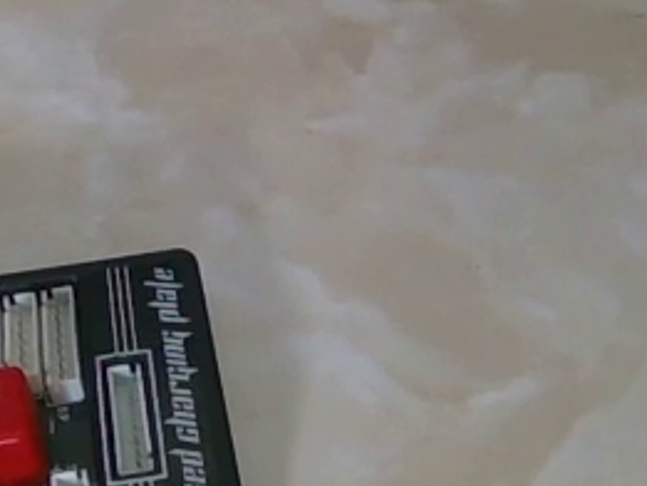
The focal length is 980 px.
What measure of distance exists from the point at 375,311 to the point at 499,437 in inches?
1.34

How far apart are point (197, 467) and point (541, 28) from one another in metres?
0.157

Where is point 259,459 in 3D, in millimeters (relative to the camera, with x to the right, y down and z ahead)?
(-12, 39, 182)

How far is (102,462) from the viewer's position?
0.525ft

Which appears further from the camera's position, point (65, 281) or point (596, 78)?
point (596, 78)

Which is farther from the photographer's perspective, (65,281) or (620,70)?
(620,70)

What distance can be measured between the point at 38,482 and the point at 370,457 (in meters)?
0.060

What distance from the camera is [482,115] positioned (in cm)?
24.0

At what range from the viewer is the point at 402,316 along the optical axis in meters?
0.203

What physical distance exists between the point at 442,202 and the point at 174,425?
0.283 feet

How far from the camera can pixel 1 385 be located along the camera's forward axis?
6.26 inches

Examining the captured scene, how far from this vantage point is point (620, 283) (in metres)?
0.211

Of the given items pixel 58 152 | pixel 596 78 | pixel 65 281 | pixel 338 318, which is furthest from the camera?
pixel 596 78

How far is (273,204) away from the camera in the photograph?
8.65 inches

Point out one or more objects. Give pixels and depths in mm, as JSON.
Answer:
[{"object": "table", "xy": [529, 45], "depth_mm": 257}]

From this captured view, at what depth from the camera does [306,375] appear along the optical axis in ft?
0.634

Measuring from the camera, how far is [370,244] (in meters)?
0.214

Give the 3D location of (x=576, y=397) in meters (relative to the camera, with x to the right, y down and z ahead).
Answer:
(0.047, 0.029, 0.194)
